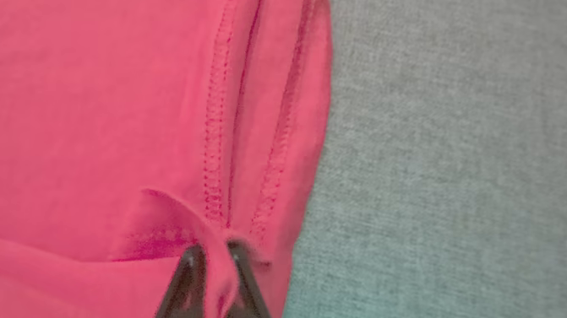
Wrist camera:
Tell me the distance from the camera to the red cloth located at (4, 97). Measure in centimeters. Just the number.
12.9

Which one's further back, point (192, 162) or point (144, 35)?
point (144, 35)

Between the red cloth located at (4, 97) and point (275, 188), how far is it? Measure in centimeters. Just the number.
9.5

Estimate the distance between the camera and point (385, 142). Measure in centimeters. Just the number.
14.6

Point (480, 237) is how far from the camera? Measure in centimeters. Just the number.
13.8

